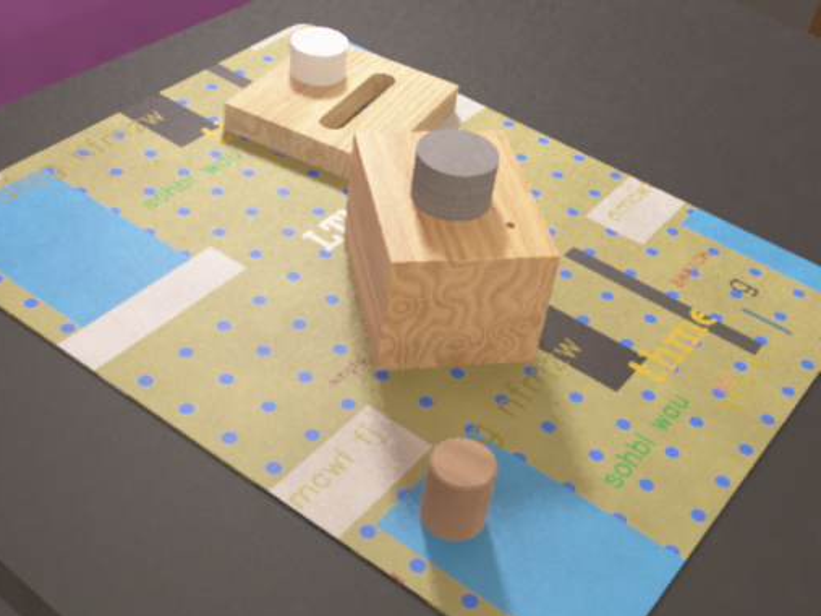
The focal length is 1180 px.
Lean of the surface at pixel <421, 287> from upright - 0°
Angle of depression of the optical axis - 41°
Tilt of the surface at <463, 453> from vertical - 90°
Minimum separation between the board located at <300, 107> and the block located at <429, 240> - 4 cm
